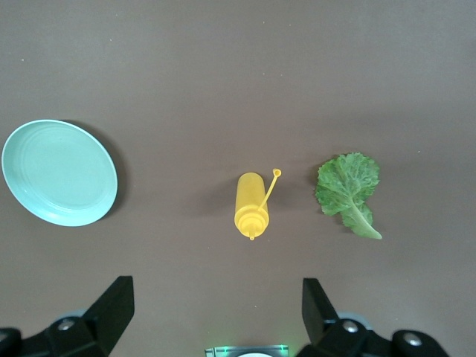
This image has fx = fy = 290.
**After a vertical flip (top swapped with bottom), which half of the image would the leaf be in, right or left?**
right

**Sliding the yellow squeeze bottle seen at (251,217) straight sideways in the image until it meets the leaf, which direction would it travel: left or right?**
right

